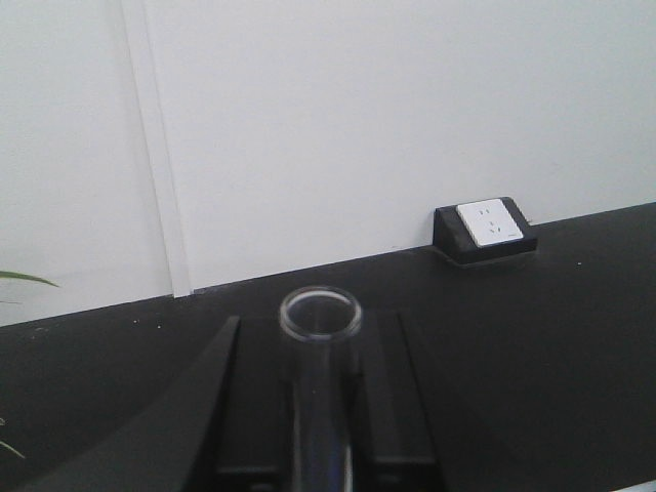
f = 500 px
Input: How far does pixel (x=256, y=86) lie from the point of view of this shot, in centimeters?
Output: 70.5
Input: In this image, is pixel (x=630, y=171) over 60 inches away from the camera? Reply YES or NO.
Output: NO
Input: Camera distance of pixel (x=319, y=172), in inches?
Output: 30.7
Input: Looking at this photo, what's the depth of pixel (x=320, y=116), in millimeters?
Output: 749
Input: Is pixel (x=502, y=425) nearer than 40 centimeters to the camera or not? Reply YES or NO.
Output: NO
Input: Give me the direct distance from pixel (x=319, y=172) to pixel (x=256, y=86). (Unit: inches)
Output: 6.3
